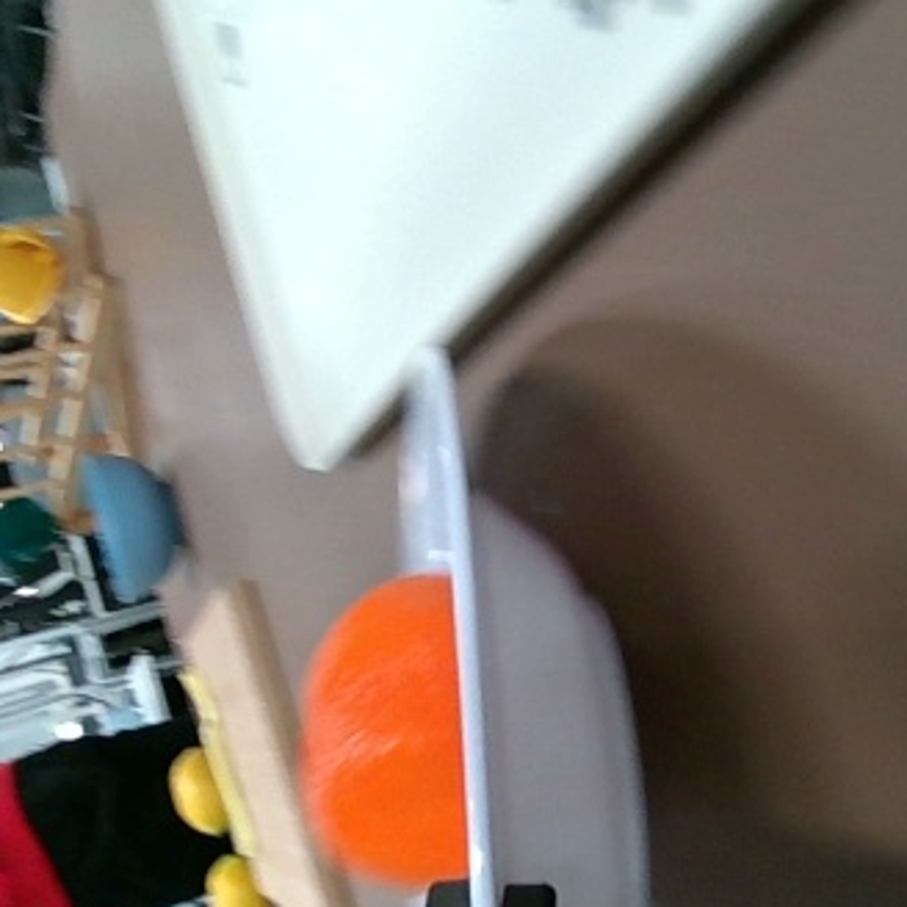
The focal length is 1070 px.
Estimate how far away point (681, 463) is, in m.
0.213
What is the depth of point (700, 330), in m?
0.198
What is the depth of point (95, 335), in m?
0.934
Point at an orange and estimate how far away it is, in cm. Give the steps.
Location: (382, 778)
Opposite edges: (375, 591), (386, 881)
Apparent size = √((386 - 375)² + (881 - 591)²) = 290 px
Real size ≈ 6.2 cm
Distance = focal length · real size / apparent size = 1070 · 6.2 / 290 = 22.9 cm
